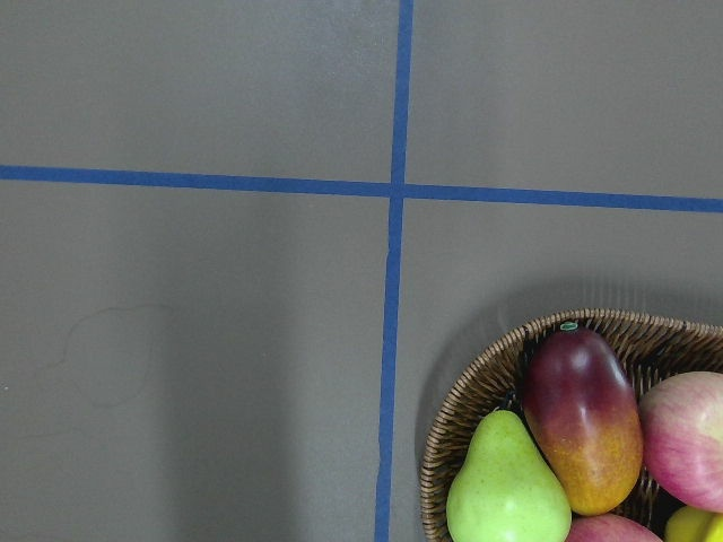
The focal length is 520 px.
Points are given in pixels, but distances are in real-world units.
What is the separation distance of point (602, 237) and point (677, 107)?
0.111m

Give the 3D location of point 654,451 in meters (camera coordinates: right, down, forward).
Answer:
(0.177, 0.110, 0.315)

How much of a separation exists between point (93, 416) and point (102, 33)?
27.4cm

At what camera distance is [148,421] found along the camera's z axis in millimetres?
369

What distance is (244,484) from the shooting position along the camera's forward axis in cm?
37.0

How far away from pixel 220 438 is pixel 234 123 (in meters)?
0.225

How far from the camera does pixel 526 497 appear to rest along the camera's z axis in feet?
0.996

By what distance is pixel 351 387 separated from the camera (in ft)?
1.225

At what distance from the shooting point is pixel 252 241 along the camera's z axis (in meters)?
0.373

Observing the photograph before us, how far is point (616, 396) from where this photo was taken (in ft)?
1.013

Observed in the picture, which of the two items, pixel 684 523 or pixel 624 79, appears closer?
pixel 684 523

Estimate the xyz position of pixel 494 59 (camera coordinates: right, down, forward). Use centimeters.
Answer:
(9.6, -15.3, 37.9)

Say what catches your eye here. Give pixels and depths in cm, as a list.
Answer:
- green pear (507,491): 30.6 cm
- red-yellow mango (582,419): 30.8 cm
- basket (475,374): 33.5 cm

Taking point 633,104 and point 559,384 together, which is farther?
point 633,104

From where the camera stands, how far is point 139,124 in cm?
37.3

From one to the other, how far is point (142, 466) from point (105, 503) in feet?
0.120

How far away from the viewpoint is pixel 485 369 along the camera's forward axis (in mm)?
341
